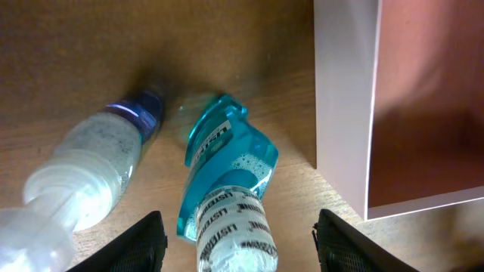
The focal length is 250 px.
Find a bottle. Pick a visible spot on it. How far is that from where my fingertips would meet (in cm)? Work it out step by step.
Where the fingertips would meet: pixel (240, 223), depth ≈ 9.5 cm
Bottle: pixel (76, 186), depth ≈ 11.8 cm
Ahead = object depth − fingertip depth = 11.8 − 9.5 = 2.3 cm
Right of the fingertips ≈ -8.0 cm
Down from the fingertips ≈ -1.0 cm
Total distance = √(ahead² + right² + down²) = √(2.3² + (-8.0)² + (-1.0)²) = 8.4 cm
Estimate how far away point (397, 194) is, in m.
0.230
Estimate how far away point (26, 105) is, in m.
0.221
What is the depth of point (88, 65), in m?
0.218
